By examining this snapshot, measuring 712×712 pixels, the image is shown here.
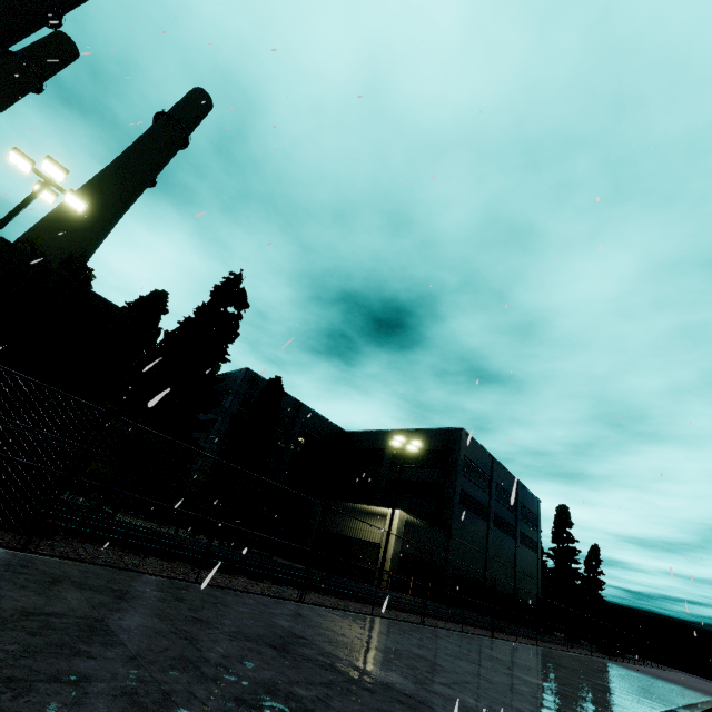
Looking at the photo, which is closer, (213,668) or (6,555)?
(213,668)

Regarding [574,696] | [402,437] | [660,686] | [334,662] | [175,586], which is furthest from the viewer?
[402,437]

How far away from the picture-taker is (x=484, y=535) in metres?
36.0

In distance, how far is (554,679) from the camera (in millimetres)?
7406

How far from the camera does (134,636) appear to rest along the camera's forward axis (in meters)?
2.83

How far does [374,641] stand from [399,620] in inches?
218

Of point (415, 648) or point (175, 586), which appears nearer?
point (175, 586)

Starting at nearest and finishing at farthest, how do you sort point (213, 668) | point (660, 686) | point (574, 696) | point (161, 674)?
1. point (161, 674)
2. point (213, 668)
3. point (574, 696)
4. point (660, 686)

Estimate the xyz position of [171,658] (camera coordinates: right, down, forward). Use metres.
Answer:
(-1.37, 2.25, 2.65)

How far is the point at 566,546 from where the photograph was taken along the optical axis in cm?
6056

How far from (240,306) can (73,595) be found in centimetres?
1937

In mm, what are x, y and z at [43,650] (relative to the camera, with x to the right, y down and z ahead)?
(-1917, 1808, 2188)

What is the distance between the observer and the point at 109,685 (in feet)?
6.59

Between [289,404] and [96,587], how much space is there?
3673cm

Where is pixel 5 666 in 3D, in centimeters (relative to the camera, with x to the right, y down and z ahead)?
(-186, 165, 189)

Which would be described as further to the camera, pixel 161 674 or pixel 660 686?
pixel 660 686

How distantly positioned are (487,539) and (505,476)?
8881 millimetres

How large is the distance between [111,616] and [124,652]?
0.86 metres

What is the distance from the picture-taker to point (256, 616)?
4848 mm

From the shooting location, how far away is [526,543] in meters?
44.2

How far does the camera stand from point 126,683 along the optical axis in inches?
82.2

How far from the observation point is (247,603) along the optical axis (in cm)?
559

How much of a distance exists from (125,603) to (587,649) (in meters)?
35.2
